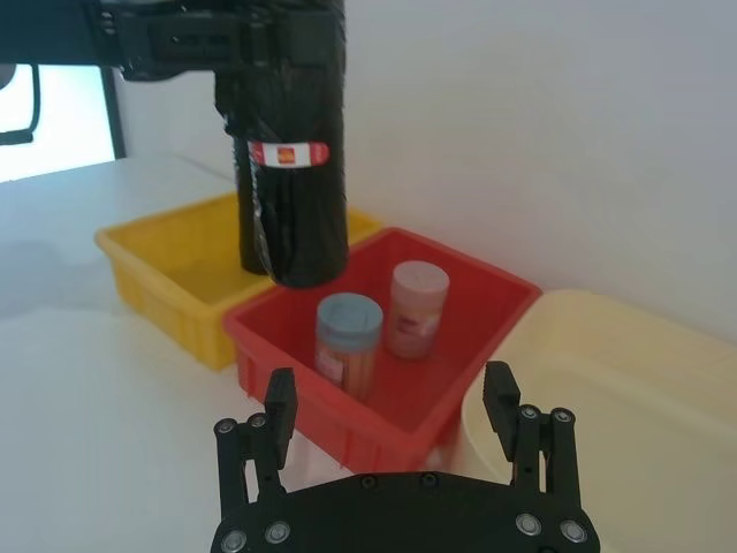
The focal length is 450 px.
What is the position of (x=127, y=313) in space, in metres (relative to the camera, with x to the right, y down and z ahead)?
(-0.233, 0.036, 0.430)

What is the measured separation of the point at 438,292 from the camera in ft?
1.28

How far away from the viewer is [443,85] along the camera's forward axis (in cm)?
49.2

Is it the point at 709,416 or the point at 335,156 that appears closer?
the point at 335,156

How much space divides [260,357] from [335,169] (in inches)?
6.14

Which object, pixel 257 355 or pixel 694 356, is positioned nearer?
pixel 257 355

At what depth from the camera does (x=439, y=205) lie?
55.2cm

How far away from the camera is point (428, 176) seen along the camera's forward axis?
0.55 m

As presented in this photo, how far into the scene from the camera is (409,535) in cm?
9.9

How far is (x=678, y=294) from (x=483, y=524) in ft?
1.38

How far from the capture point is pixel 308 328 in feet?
1.40

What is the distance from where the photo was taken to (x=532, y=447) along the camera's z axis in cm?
13.7

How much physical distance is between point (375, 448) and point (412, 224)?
1.176ft

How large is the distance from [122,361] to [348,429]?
22.0cm

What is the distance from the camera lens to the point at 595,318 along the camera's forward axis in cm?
41.5

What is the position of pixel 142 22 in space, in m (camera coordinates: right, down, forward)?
(-0.076, -0.085, 0.149)

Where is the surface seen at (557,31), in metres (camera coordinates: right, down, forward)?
(0.168, -0.219, 0.401)

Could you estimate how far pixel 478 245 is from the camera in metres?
0.54

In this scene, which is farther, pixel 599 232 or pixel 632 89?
pixel 599 232

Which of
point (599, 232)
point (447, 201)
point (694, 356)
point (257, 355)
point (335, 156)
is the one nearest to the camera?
point (335, 156)

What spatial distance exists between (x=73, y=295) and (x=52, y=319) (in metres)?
0.04

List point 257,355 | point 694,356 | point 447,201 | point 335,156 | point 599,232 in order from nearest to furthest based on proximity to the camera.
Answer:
point 335,156, point 257,355, point 694,356, point 599,232, point 447,201

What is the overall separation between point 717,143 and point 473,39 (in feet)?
0.78
